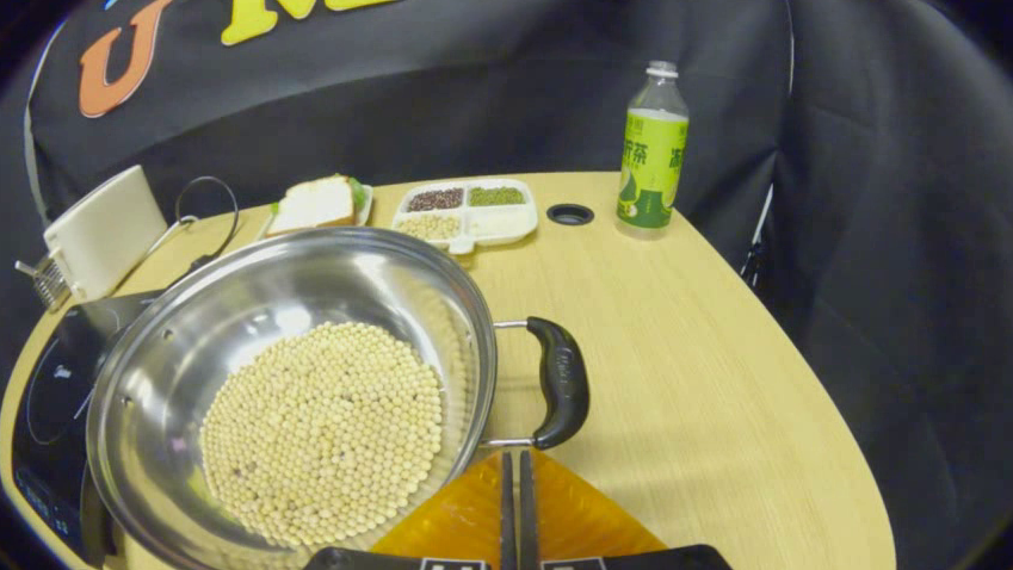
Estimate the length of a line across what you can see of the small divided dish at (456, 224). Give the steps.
Actual size ≈ 16.5 cm
Edge pixels: (391, 224), (536, 210)
Size in pixels = sqrt((536 - 391)^2 + (224 - 210)^2) = 146 px
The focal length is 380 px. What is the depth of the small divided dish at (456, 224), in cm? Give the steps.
Depth = focal length * actual size / size in pixels = 380 * 16.5 / 146 = 42.9 cm
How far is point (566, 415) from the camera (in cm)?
15.1
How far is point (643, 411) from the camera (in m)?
0.229
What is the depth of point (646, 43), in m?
0.520
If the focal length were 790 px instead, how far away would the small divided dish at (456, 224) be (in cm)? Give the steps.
Depth = focal length * actual size / size in pixels = 790 * 16.5 / 146 = 89.3 cm
